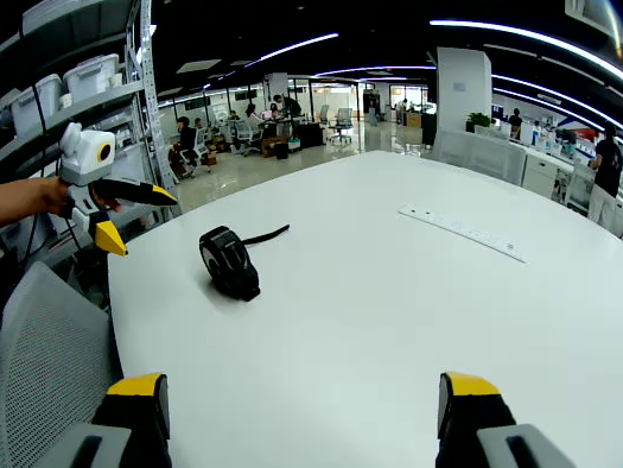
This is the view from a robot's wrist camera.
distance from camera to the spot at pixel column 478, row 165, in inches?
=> The depth is 34.5 inches.
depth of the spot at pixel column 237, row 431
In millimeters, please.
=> Close to 166 millimeters.
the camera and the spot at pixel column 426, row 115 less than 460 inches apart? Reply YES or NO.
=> YES.
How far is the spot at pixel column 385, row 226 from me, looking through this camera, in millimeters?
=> It's about 479 millimeters away.
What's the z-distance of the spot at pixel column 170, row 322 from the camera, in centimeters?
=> I'd say 28.9 centimeters.
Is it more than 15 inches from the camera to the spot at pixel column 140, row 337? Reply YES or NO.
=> NO.
